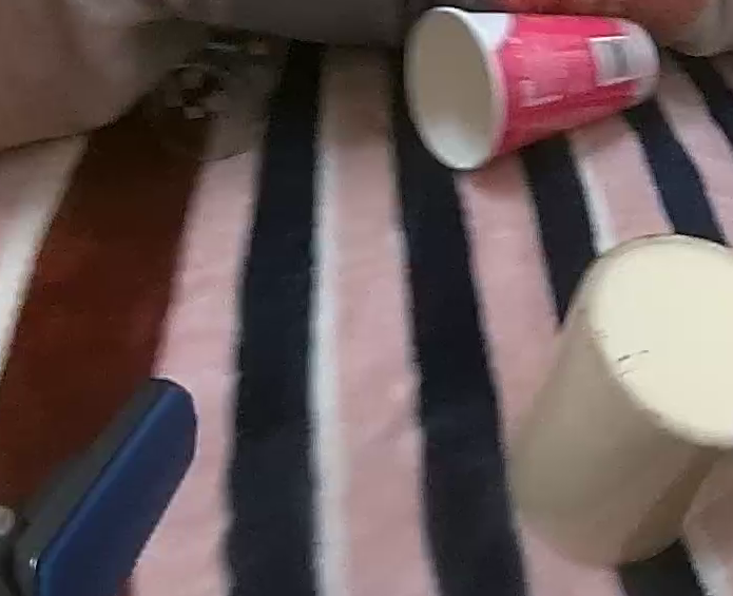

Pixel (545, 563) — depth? 21.4 cm
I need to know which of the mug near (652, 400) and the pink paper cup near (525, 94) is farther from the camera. The pink paper cup
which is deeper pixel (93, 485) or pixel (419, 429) Pixel (419, 429)
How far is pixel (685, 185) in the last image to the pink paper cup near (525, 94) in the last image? 11.5 cm
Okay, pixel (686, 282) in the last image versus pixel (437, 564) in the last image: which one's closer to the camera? Pixel (686, 282) in the last image
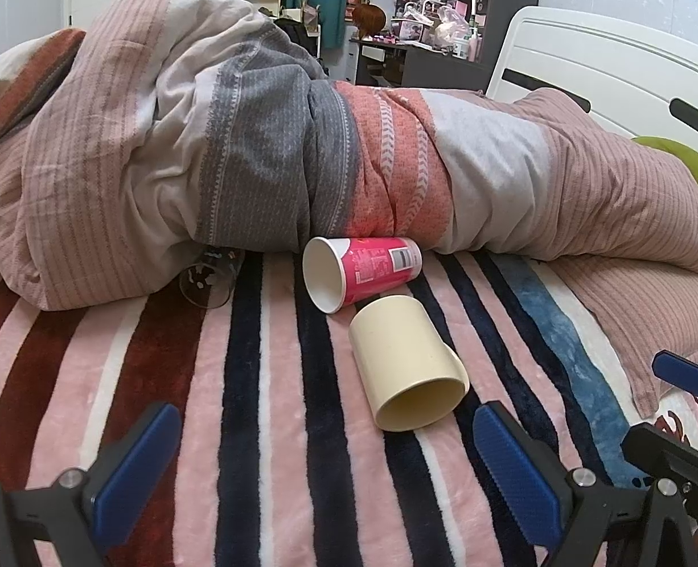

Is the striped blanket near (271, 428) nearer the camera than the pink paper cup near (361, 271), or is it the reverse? The striped blanket
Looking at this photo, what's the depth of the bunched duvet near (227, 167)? 29.3 cm
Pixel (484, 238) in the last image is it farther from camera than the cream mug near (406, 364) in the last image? Yes
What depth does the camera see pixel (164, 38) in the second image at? 25.9 cm
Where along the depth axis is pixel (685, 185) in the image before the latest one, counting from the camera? 32.4 cm
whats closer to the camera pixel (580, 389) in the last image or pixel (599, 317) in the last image Pixel (580, 389) in the last image
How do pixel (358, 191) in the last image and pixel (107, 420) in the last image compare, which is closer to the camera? Pixel (107, 420) in the last image
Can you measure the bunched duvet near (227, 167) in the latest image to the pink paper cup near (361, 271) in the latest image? 16.8 cm
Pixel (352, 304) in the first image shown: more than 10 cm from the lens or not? Yes
